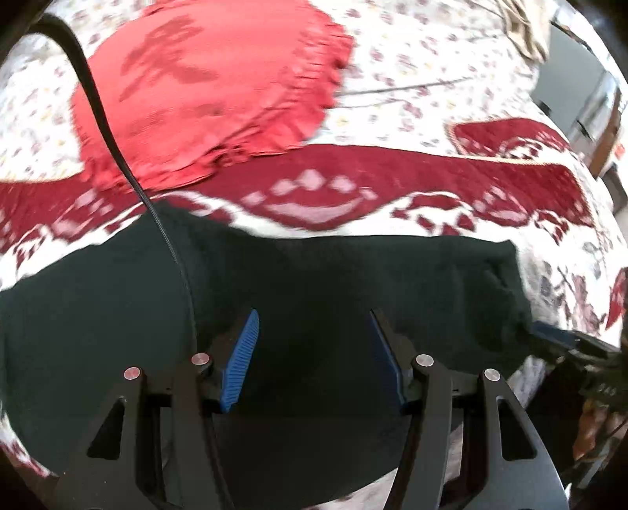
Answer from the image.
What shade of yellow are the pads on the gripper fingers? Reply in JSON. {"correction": "The pads are not yellow", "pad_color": "blue"}
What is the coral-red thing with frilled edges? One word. Cushion
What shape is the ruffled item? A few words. Round, with a frilly edge
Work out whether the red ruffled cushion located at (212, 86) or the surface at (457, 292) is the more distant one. red ruffled cushion located at (212, 86)
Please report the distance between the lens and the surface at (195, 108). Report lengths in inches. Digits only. 7.7
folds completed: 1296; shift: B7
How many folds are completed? 1296 folds have been completed.
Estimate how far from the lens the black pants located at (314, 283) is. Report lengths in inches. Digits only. 5.8
